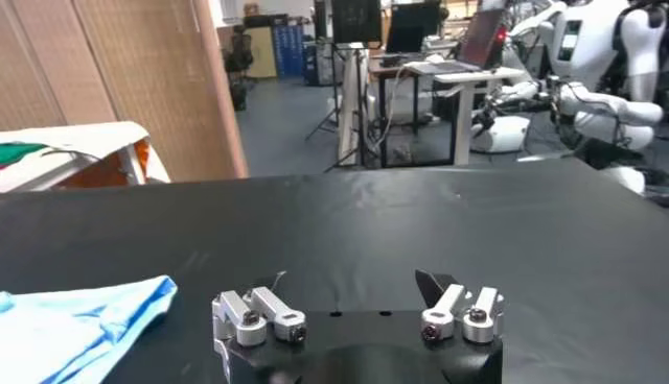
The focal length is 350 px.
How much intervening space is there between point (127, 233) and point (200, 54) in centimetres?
160.8

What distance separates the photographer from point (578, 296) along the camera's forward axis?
0.324 m

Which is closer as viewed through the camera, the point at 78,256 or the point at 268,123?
the point at 78,256

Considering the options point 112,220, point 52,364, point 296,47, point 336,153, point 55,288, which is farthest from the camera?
point 296,47

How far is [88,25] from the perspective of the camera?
5.173 ft

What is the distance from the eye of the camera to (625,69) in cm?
144.2

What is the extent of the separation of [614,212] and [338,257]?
1.200 ft

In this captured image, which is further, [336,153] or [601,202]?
[336,153]

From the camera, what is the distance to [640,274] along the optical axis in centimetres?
34.3

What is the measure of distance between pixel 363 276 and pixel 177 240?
0.269m

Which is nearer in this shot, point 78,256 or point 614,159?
point 78,256

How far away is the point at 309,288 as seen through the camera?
36.6cm

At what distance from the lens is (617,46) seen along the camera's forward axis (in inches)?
56.46

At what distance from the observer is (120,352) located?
1.001ft

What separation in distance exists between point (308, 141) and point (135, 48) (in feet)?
6.355

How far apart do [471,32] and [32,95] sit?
237.5cm

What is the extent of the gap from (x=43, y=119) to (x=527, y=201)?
244.3 cm

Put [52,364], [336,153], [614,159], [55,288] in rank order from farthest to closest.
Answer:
[336,153] → [614,159] → [55,288] → [52,364]

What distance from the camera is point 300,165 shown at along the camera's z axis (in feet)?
9.607

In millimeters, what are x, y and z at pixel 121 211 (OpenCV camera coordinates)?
(-360, 22, 573)

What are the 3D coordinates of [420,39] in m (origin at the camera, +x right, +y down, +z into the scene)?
(0.756, -1.435, 3.097)

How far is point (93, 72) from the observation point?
1.668m

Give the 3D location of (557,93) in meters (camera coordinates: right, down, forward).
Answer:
(0.841, -0.399, 1.302)
